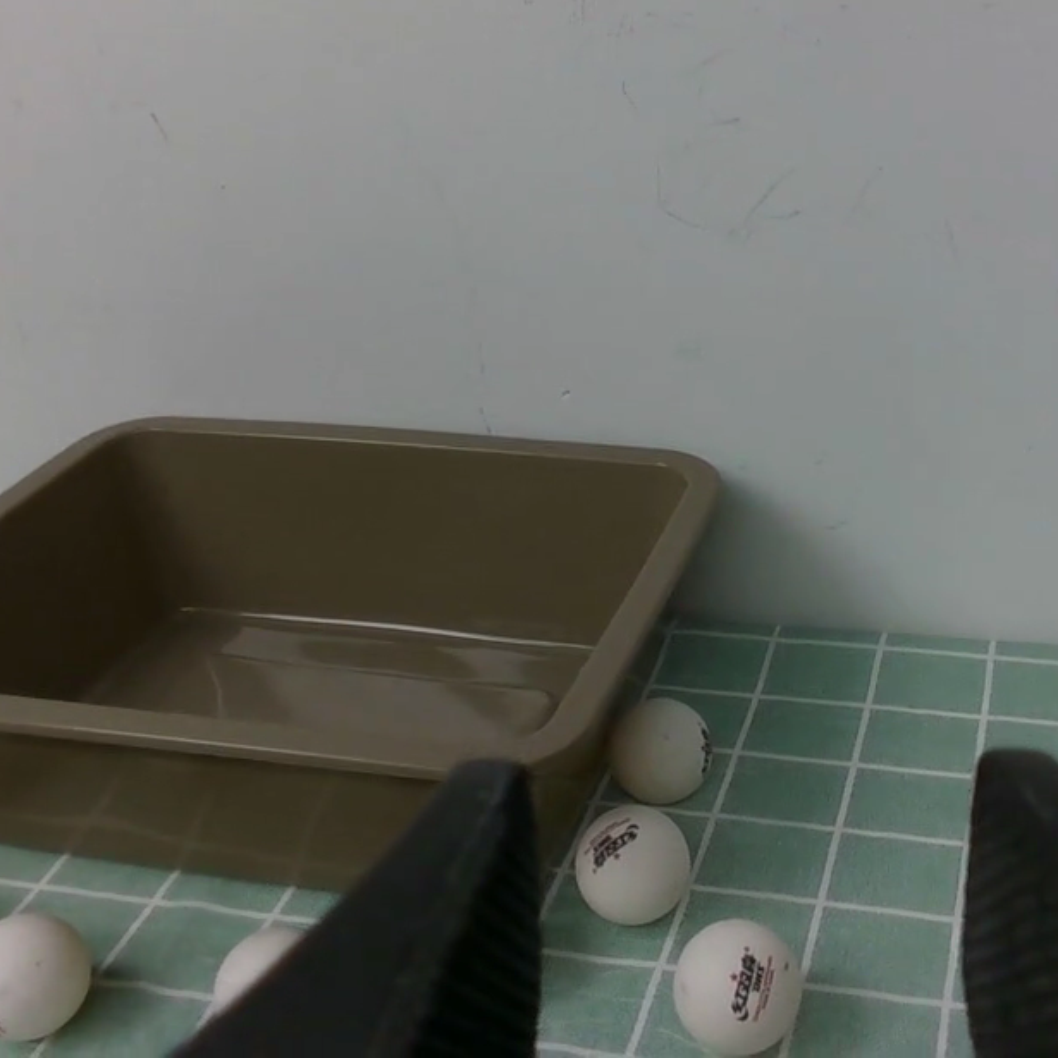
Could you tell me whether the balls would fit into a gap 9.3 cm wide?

Yes.

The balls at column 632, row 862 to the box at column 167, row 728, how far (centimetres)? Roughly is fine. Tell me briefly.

About 16 cm, straight-line.

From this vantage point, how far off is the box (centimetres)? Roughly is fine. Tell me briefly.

53 cm from the camera.

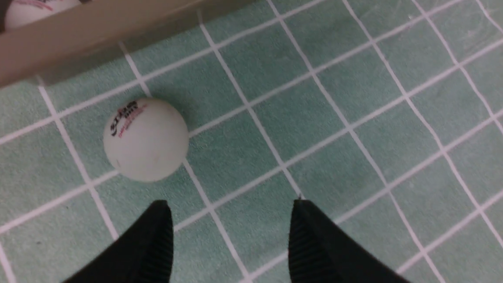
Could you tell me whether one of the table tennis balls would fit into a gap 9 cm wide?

Yes.

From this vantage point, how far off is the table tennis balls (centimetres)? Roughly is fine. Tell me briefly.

18 cm from the camera.

